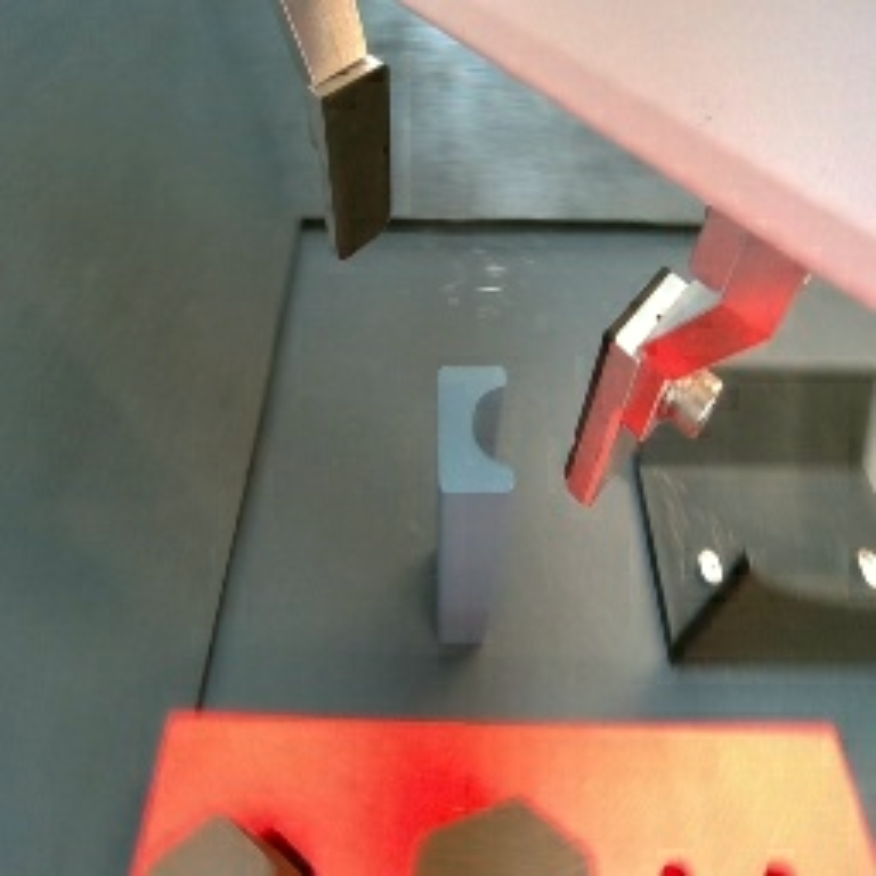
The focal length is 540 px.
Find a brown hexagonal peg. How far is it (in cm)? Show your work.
Location: (511, 836)
Opposite edges: (429, 838), (562, 838)
Size in pixels = 562 − 429 = 133 px
Real size ≈ 3.1 cm
Distance from the camera = focal length × real size ÷ size in pixels = 540 × 3.1 ÷ 133 = 12.6 cm
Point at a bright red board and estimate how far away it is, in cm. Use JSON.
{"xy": [357, 799], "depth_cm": 17.3}
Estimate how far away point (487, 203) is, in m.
0.36
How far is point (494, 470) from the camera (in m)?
0.17
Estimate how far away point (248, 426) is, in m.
0.29
